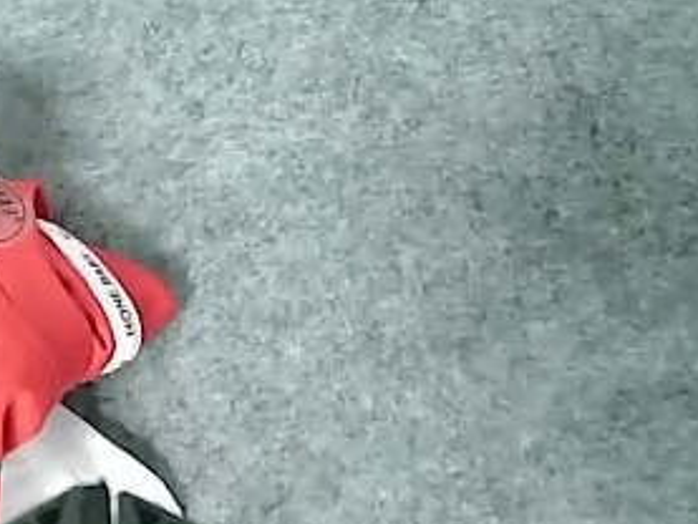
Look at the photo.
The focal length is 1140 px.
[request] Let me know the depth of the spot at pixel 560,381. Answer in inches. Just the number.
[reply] 11.9
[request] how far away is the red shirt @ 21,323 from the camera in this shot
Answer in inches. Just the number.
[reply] 10.5
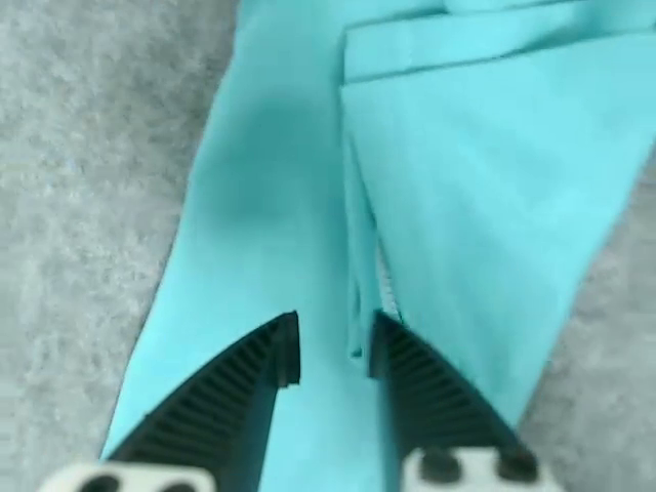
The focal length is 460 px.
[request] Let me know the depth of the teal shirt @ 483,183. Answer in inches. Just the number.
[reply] 5.5
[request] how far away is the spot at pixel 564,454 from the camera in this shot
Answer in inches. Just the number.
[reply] 6.7
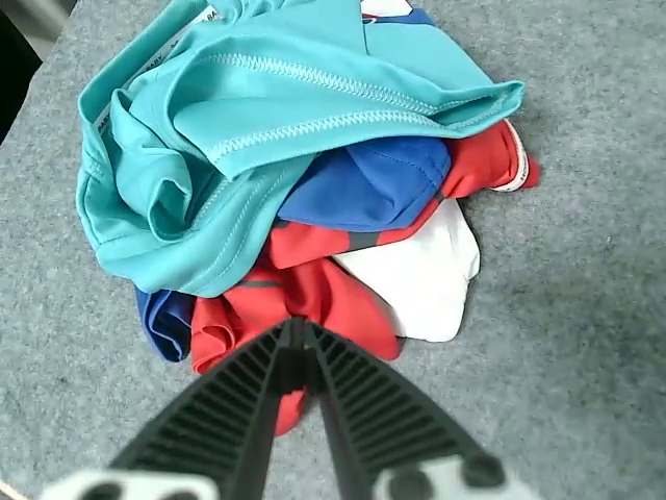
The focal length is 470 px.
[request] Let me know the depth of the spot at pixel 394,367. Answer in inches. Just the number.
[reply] 10.8
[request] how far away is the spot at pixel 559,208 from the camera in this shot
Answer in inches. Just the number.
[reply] 10.7
